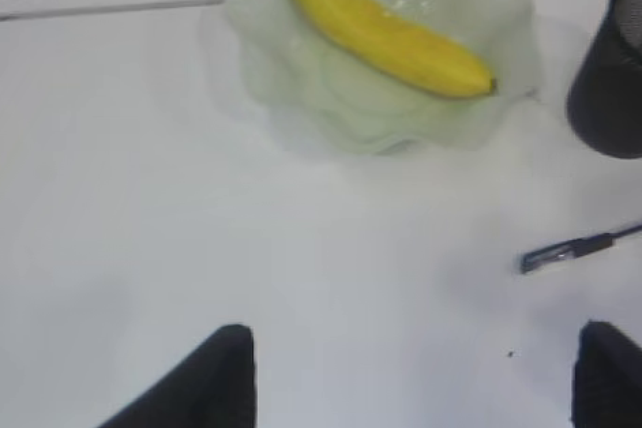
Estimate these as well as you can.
[request] Is the banana found on the right side of the jaws from the camera's view?
[reply] no
[request] Ignoring left-right and up-down, how far ahead of the fingers along the approach axis is the banana? A rough figure will do.
[reply] 387 mm
